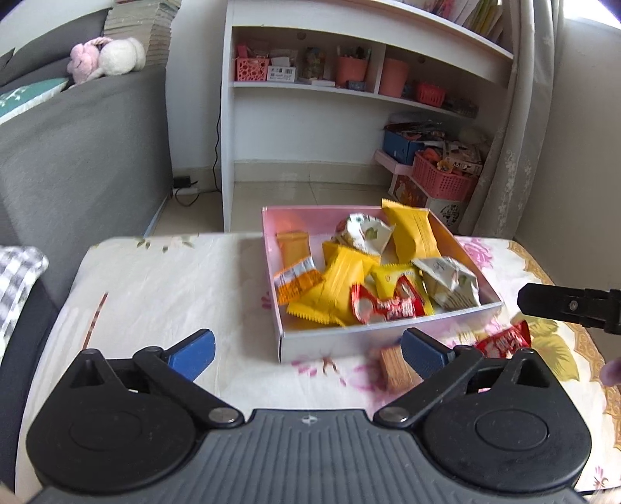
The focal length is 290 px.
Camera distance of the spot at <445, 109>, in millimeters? 908 mm
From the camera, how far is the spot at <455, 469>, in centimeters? 3.7 cm
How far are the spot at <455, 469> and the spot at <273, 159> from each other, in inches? 48.2 in
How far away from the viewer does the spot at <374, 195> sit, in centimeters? 121.6 cm
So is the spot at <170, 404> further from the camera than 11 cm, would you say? nope
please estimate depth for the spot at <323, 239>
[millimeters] 388 mm
